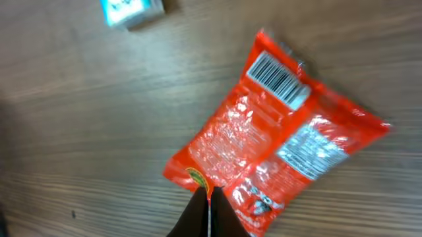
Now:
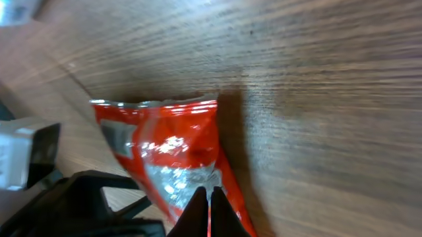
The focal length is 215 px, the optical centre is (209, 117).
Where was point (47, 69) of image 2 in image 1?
[105, 75]
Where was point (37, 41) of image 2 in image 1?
[116, 49]
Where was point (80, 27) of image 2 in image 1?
[184, 39]
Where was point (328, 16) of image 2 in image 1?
[384, 40]
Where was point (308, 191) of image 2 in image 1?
[362, 157]
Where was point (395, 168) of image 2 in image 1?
[420, 125]
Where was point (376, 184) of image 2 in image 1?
[409, 139]
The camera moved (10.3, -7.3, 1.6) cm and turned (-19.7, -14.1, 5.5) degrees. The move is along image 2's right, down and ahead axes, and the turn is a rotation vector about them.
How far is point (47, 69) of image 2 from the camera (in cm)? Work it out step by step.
Match in image 1: (105, 75)
Lens distortion: small
Without the rotation = (105, 75) rotated by (19.7, 14.1, -5.5) degrees = (149, 6)
Disparity in x = 149 − 47 = 102 px
Pixels from centre = 149 − 209 = -60 px
Depth = (focal length × move right − pixels from centre × move ahead) ÷ disparity = (215 × 10.3 − (-60) × 1.6) ÷ 102 = (2214.5 − (-96)) ÷ 102 = 2310.5 ÷ 102 = 22.7 cm
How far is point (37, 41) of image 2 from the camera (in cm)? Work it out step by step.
Match in image 1: (116, 49)
Lens distortion: small
Without the rotation = (116, 49) rotated by (19.7, 14.1, -5.5) degrees = (153, -28)
Disparity in x = 153 − 37 = 116 px
Pixels from centre = 153 − 209 = -56 px
Depth = (focal length × move right − pixels from centre × move ahead) ÷ disparity = (215 × 10.3 − (-56) × 1.6) ÷ 116 = (2214.5 − (-89.6)) ÷ 116 = 2304.1 ÷ 116 = 19.9 cm
